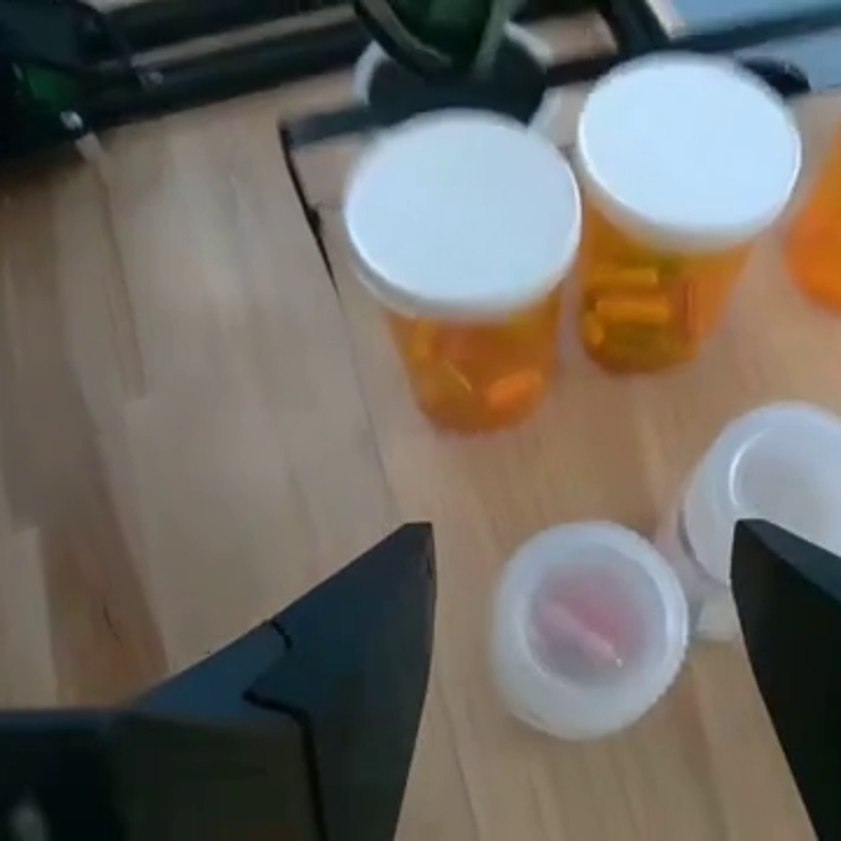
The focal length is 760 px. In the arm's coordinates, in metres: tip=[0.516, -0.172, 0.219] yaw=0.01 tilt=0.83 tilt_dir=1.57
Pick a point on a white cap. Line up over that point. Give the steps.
White cap: at (459, 202)
Going straight down, the gripper lands at: (589, 571)
Offset right in the image ≈ -0.022 m
Offset up in the image ≈ 0.069 m
Image right, in the arm's axes = (cos(yaw), sin(yaw)) = (cos(0.01), sin(0.01)) = (1.000, 0.010)
Image up, in the arm's axes = (-sin(yaw), cos(yaw)) = (-0.010, 1.000)
Move = offset right * image right + offset up * image up = -0.022 * (1.000, 0.010) + 0.069 * (-0.010, 1.000) = (-0.023, 0.069) m
Target = tip + move = (0.516, -0.172) + (-0.023, 0.069) = (0.493, -0.103) m
Length of the move = sqrt((-0.023)^2 + 0.069^2) = 0.073 m
Lined up before the move (within 0.02 m)? 0.073 >= 0.02, so no
